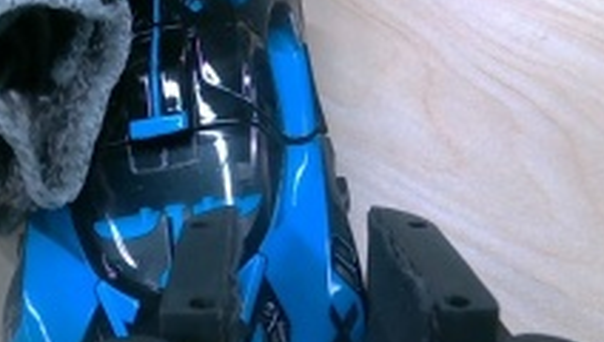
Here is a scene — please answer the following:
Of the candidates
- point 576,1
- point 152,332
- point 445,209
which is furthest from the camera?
point 576,1

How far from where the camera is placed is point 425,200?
5.55 inches

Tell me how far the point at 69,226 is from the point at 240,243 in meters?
0.03

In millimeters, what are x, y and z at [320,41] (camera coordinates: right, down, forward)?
(5, -36, 178)

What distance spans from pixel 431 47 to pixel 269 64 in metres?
0.07

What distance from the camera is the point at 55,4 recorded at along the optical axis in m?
0.11

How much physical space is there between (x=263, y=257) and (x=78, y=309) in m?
0.03

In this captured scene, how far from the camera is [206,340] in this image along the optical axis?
0.07m

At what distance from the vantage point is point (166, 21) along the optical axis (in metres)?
0.13

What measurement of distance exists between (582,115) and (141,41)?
10.1cm

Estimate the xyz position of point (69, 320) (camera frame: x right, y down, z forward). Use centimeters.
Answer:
(-3.5, 2.3, 9.0)

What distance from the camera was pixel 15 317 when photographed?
91 mm

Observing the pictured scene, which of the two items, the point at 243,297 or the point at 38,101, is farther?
the point at 38,101

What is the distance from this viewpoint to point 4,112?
10.7 centimetres

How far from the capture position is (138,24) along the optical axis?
0.13m

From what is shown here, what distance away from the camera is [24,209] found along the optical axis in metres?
0.11

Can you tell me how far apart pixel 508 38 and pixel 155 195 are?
10.9 centimetres

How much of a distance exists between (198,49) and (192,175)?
0.03 metres

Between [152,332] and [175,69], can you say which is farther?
[175,69]

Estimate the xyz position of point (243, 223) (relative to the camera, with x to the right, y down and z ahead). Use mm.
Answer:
(-9, 8, 96)

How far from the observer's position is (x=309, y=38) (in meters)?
0.18

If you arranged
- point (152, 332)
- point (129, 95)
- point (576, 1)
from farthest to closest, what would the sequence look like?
point (576, 1), point (129, 95), point (152, 332)
